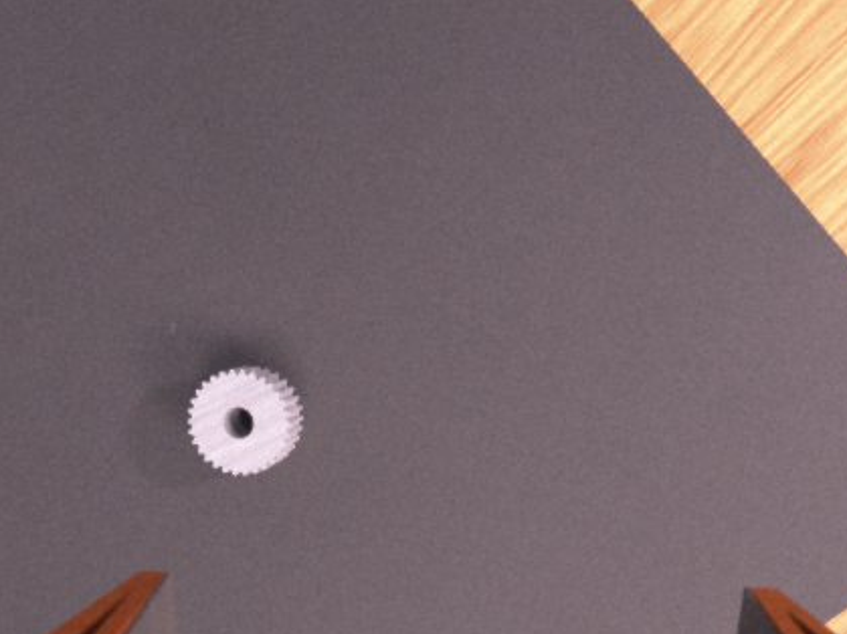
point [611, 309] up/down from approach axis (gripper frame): up 3.5 centimeters
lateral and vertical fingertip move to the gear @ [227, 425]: left 7.1 centimeters / up 0.0 centimeters
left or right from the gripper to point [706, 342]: right
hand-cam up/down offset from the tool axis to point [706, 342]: up 2.7 centimeters
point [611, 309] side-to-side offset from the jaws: right 4.4 centimeters
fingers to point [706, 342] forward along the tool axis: 9.9 centimeters
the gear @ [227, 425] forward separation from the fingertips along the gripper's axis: 10.0 centimeters
